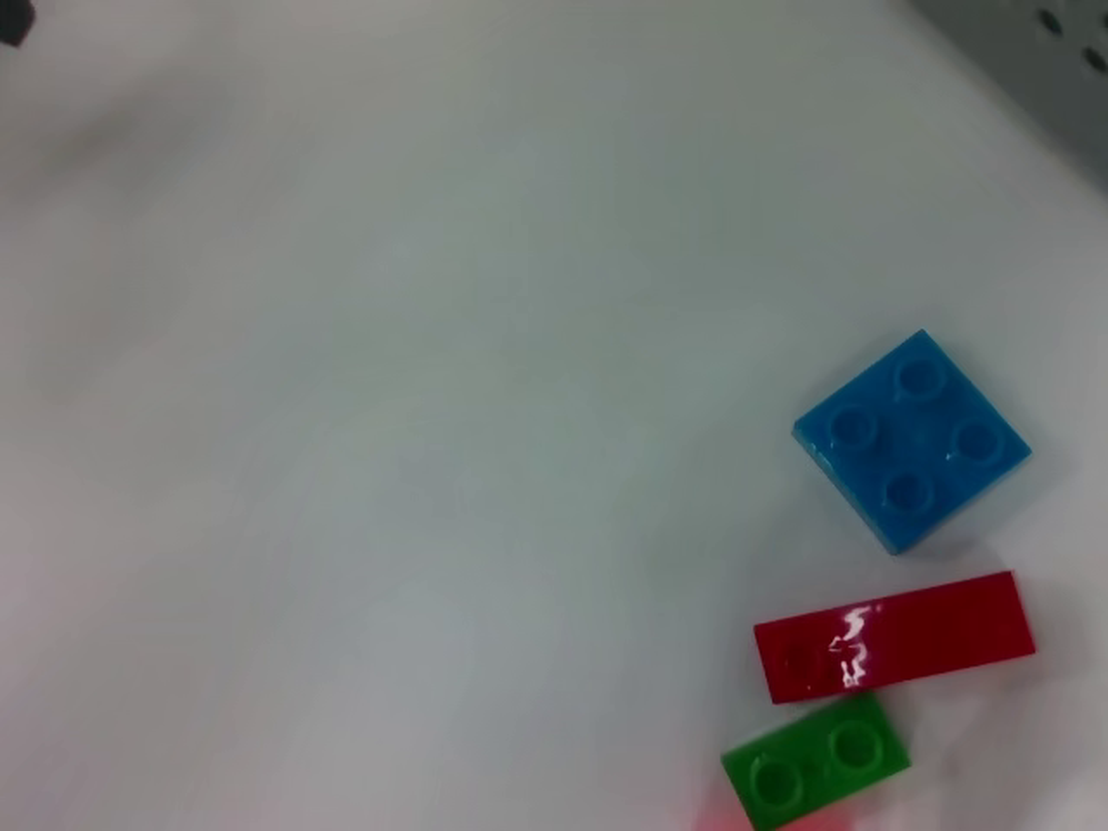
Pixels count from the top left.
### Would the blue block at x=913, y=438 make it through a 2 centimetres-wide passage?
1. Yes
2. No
2. No

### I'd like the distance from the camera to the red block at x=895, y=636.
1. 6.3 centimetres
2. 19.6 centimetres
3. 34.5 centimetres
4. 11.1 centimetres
2. 19.6 centimetres

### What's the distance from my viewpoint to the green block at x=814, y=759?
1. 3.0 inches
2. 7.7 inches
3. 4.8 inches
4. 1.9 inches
2. 7.7 inches

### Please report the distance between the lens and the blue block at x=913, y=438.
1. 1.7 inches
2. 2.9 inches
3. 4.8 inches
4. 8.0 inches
4. 8.0 inches

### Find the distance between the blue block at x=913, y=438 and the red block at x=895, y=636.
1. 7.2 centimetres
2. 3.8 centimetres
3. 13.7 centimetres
2. 3.8 centimetres

